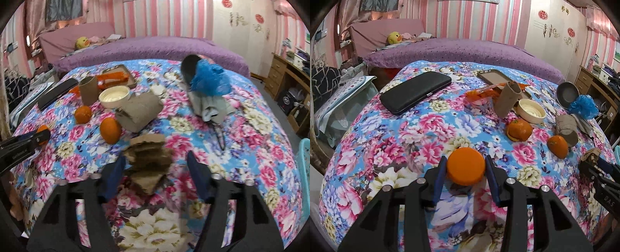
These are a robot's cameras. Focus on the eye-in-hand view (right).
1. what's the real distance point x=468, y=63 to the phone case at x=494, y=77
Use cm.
12 cm
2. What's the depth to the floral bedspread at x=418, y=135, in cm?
15 cm
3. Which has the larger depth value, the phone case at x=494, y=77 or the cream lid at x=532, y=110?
the phone case
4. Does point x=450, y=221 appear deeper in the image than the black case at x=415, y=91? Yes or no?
no
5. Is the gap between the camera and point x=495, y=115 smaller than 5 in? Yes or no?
no
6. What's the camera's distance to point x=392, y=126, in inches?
6 in
